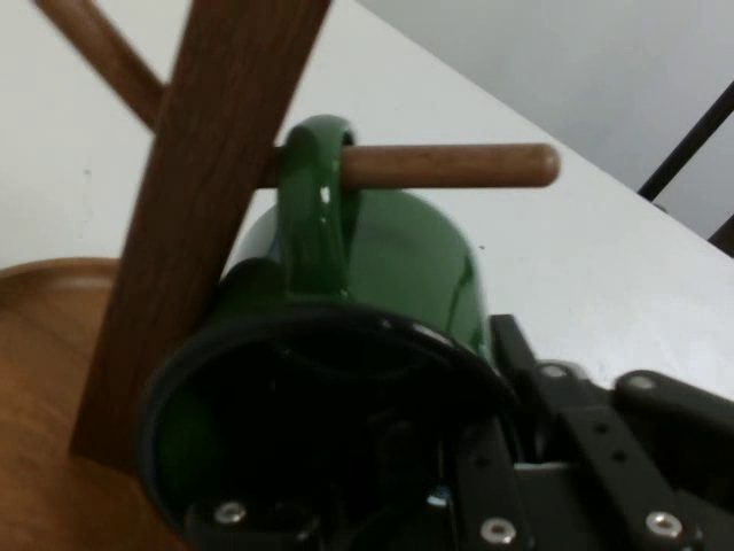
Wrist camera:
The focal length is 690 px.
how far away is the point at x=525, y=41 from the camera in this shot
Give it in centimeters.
Approximately 91.1 centimeters
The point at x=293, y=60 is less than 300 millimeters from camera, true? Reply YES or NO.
YES
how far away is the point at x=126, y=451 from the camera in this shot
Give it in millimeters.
Approximately 210 millimeters
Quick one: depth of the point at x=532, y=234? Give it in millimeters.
Approximately 473 millimeters
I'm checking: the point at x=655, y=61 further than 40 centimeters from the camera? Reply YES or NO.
YES
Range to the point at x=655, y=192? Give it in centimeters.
Approximately 73.1 centimeters
